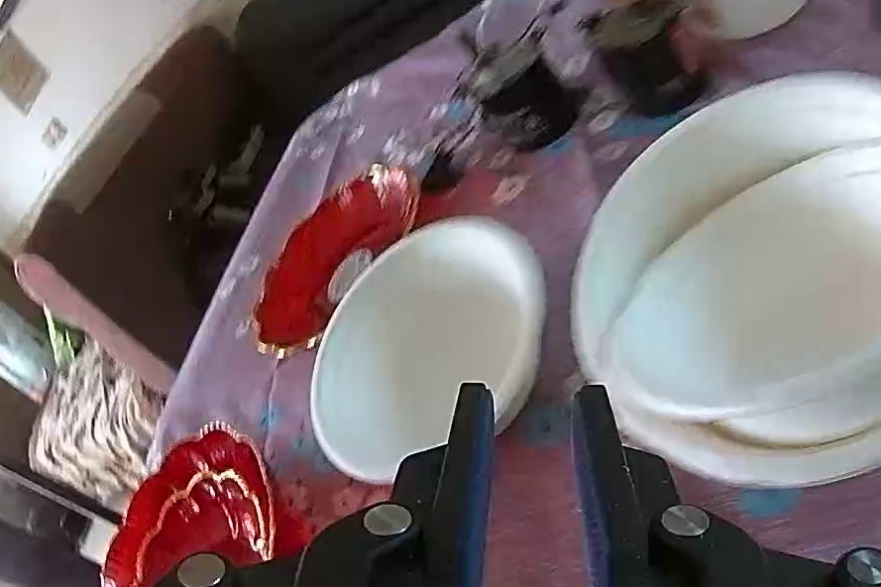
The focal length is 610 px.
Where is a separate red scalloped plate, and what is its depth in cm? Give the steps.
Location: (338, 241)
Edge pixels: (258, 343), (403, 167)
Apparent size = √((403 - 258)² + (343 - 167)²) = 228 px
True size ≈ 16.4 cm
Distance = focal length × true size / apparent size = 610 × 16.4 / 228 = 43.9 cm
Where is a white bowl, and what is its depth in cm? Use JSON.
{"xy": [448, 308], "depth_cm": 31.5}
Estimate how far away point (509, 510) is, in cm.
24.0
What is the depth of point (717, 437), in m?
0.163
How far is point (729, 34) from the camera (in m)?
0.351
